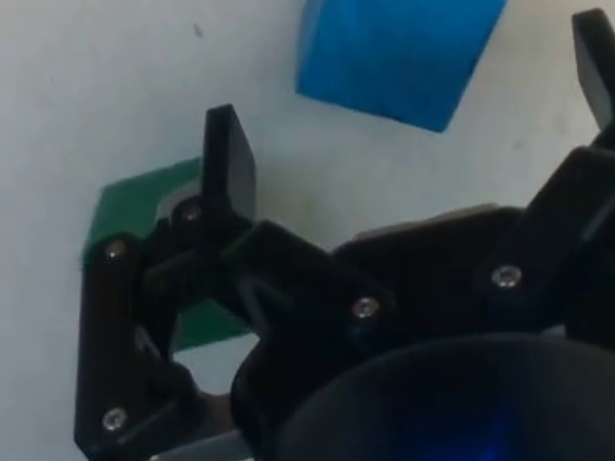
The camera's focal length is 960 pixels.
Let me know the depth of the blue block at (400, 8). Give it in centimeters. 27.0
Give me the range from the camera to pixel (100, 182). Give it in centimeters. 37.1
Give me the range from the camera to pixel (53, 295). Give it in centimeters. 40.7
I'd like to know the distance between pixel (19, 141) and the blue block at (400, 8). Give it in centimeters. 16.4
Tell me how far into the scene pixel (49, 377) sits, measured from the camera. Give it in centimeters. 43.9
How far would I have to move to get from pixel (53, 295) to pixel (162, 141) in a straight line? Give it in centimeters. 9.5
